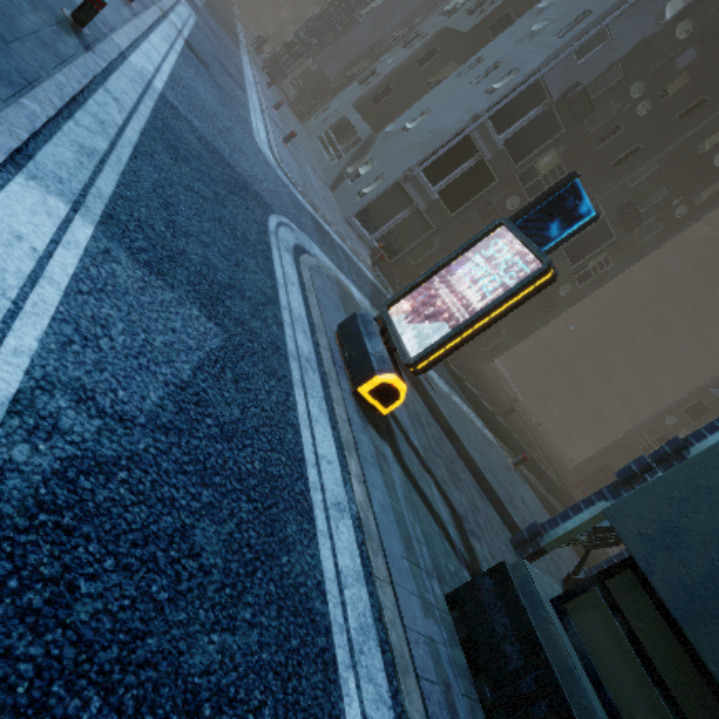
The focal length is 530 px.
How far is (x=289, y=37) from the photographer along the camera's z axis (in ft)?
161

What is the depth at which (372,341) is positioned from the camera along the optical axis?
27.6 feet

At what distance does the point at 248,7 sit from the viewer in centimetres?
6854

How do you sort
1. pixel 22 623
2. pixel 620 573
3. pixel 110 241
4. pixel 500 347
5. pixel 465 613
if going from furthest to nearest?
pixel 500 347, pixel 465 613, pixel 620 573, pixel 110 241, pixel 22 623

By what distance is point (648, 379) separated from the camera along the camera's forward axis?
5276cm

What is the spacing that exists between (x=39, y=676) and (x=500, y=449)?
631 inches

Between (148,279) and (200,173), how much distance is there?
13.2 feet

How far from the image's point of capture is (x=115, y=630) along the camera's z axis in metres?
2.78

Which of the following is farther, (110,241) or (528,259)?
(528,259)

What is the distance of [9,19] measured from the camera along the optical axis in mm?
5764

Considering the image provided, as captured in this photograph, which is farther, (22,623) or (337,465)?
(337,465)

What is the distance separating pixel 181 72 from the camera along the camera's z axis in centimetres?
1168

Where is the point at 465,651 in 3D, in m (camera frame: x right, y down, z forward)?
(1.11, 3.01, 5.88)

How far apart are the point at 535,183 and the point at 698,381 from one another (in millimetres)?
43493

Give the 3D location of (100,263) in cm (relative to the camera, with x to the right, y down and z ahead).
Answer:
(-221, -84, 449)

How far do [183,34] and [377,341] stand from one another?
1281cm

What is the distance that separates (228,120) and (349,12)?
22265 millimetres

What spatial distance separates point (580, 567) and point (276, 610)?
31.7 feet

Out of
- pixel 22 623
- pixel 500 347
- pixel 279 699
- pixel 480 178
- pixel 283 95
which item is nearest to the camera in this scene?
pixel 22 623

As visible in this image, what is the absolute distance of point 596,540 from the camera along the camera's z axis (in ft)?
36.1

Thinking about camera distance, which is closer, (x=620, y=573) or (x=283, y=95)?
(x=620, y=573)

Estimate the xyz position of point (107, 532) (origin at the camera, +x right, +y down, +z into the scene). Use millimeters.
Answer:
(-1393, 935, 3051)

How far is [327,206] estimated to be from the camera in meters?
17.9
